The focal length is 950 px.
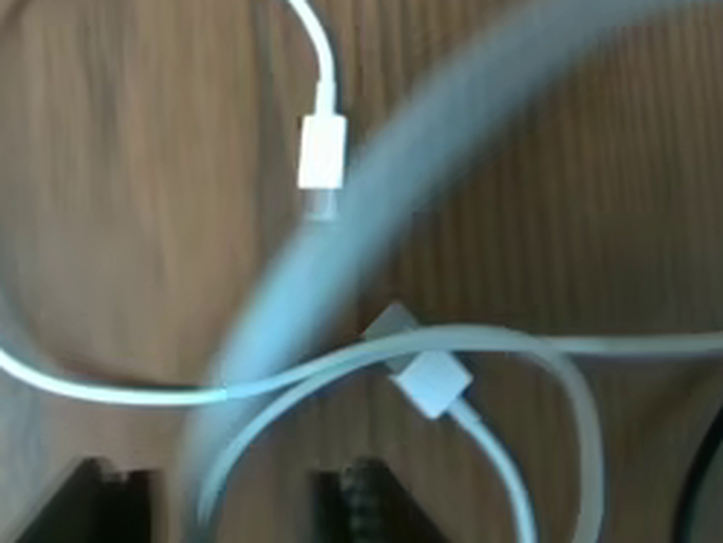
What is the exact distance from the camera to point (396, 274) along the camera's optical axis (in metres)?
0.227

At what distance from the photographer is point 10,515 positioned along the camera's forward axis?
195mm

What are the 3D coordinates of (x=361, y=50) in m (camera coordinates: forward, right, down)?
(0.224, 0.000, -0.053)

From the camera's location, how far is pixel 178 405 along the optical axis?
20.8 cm

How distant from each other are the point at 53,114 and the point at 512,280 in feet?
0.381

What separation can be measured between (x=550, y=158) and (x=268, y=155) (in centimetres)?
7.3

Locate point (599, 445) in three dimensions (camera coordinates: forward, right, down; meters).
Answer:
(0.246, 0.057, 0.042)

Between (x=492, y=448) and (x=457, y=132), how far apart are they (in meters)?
0.076

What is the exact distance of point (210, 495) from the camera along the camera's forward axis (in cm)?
21.1

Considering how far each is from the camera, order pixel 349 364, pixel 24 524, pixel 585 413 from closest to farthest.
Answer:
pixel 24 524, pixel 349 364, pixel 585 413

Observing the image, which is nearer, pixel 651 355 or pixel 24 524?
pixel 24 524

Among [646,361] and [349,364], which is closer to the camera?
[349,364]

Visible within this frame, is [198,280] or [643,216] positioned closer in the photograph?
[198,280]

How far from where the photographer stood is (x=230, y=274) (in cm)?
21.2

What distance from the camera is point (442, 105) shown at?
0.232 metres

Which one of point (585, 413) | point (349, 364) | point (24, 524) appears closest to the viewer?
point (24, 524)

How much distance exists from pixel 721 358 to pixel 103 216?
162mm

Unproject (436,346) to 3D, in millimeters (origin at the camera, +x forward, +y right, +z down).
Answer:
(230, 17, 17)

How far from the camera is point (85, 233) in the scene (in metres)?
0.201

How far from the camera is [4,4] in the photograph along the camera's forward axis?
194 mm

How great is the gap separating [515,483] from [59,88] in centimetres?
14.1

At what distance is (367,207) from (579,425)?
2.97 inches

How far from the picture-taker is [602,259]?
0.247 metres
